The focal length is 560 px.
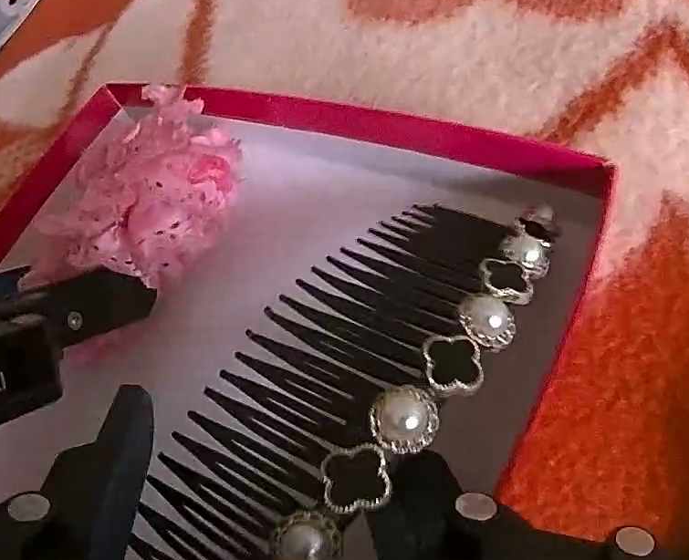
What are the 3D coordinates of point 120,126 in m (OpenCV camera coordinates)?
(-0.096, -0.068, 0.226)

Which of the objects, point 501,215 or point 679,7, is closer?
point 501,215

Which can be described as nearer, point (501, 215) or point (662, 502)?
point (662, 502)

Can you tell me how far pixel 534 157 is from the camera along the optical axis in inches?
5.66

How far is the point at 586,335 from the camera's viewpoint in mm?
142

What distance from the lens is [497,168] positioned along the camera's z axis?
0.154 m

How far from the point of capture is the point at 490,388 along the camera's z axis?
13.4 cm

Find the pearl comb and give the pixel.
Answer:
(357, 387)

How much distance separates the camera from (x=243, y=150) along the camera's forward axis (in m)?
0.200

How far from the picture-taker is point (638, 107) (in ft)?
0.548

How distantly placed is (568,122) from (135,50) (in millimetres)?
236

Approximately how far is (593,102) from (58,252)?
0.614 feet

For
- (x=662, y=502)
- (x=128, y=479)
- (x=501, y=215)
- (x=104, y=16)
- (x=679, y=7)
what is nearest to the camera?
(x=128, y=479)

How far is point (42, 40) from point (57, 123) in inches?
5.01

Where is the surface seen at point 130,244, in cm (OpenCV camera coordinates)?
(-6.4, -1.0, 16.0)

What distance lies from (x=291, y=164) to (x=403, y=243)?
2.14 inches

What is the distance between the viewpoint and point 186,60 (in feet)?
0.866

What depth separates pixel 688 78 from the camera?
16.5 centimetres
